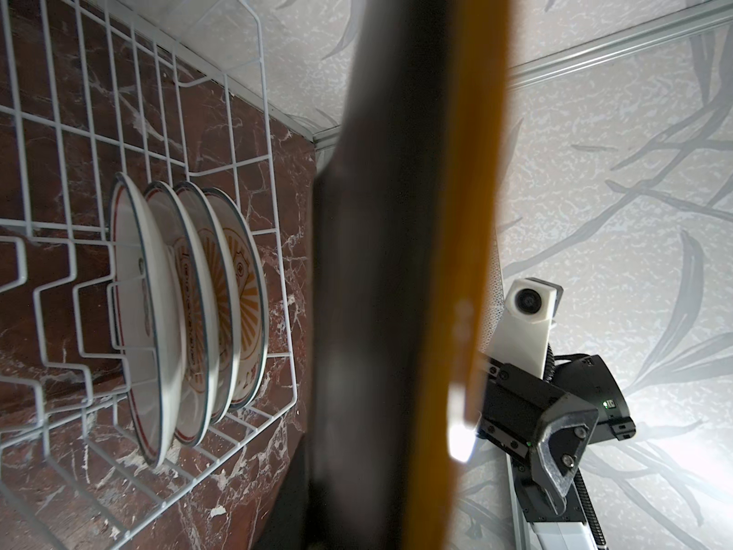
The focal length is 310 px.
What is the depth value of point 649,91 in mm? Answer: 613
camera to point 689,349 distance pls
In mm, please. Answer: 622
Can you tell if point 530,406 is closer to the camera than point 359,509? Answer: no
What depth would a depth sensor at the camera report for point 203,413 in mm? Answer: 192
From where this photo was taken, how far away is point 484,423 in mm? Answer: 285
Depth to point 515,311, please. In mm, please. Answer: 292
